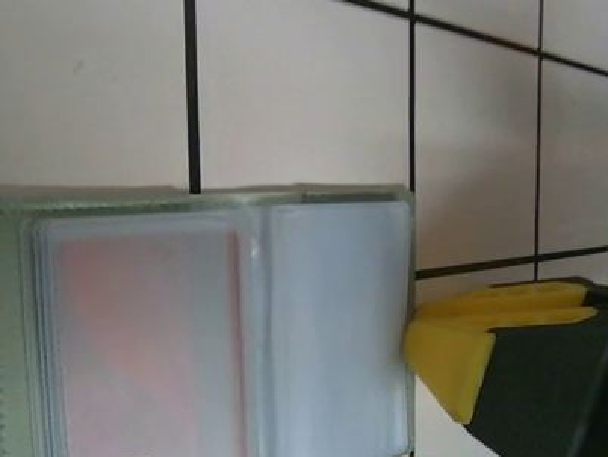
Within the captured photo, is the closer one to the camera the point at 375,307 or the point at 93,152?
the point at 93,152

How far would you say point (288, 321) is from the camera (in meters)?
0.19

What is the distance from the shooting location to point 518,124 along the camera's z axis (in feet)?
0.95

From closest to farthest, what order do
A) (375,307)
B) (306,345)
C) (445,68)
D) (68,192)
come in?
(68,192) → (306,345) → (375,307) → (445,68)

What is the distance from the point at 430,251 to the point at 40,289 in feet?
0.52

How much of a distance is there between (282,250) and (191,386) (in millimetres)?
50

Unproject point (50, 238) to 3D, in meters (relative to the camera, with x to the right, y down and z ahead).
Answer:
(-0.061, 0.002, 0.139)

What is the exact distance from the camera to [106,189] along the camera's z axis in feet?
0.50

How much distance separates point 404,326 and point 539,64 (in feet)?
0.51

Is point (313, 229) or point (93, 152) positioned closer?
point (93, 152)

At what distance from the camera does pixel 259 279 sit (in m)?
0.18

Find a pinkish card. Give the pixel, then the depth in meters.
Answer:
(145,365), 0.154 meters

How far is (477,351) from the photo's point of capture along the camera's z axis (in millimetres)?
194

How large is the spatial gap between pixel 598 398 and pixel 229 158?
0.436 ft

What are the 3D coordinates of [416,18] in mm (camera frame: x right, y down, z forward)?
(43, -80, 238)

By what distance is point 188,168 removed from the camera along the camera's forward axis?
0.557 ft

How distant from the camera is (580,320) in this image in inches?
7.59

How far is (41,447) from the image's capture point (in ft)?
0.45
